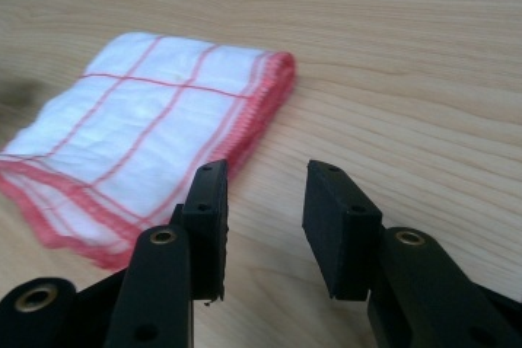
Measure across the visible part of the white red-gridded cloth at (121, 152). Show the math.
Physical size ≈ 13.6 cm
Endpoints: (36, 230), (238, 48)
Size in pixels = √((238 − 36)² + (230 − 48)²) = 272 px
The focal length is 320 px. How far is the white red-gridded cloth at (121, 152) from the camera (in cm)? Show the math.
Distance from the camera = focal length × physical size ÷ size in pixels = 320 × 13.6 ÷ 272 = 16.0 cm
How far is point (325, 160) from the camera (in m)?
0.150
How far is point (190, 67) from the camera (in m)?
0.180
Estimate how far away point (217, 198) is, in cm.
8.0
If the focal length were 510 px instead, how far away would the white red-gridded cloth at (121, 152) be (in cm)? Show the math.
Distance from the camera = focal length × physical size ÷ size in pixels = 510 × 13.6 ÷ 272 = 25.5 cm
